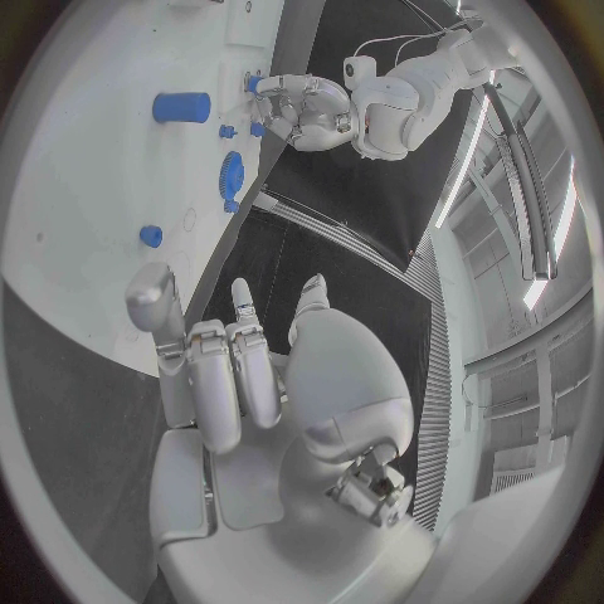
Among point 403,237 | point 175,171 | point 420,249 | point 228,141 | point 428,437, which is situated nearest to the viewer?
point 175,171

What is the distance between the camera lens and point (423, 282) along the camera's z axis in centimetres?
116.4

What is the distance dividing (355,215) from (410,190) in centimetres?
40.2

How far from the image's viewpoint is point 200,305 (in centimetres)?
27.8

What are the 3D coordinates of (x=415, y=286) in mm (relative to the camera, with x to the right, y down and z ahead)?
(928, -96, 1120)

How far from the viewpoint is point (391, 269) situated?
43.99 inches

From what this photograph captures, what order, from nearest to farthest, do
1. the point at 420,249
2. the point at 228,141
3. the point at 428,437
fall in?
1. the point at 228,141
2. the point at 428,437
3. the point at 420,249

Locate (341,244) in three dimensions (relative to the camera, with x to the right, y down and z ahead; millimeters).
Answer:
(279, -278, 990)

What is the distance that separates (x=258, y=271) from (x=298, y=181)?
1.755 ft

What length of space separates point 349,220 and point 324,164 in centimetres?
33.6

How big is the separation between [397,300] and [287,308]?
2.336 feet

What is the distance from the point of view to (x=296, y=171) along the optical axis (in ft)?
3.044

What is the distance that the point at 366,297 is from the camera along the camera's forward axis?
0.934 meters

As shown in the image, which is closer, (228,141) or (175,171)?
(175,171)

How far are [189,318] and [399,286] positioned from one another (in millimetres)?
1184

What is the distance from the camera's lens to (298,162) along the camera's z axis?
89.7cm

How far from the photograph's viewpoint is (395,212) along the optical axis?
0.950 meters

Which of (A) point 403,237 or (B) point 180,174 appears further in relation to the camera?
(A) point 403,237

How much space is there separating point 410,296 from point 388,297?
23.8cm

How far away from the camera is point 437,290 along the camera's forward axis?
1201mm

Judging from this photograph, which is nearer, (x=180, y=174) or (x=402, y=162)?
(x=180, y=174)

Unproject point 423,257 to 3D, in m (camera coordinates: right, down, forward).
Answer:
(1.174, -0.327, 1.283)

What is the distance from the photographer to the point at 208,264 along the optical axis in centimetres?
26.8
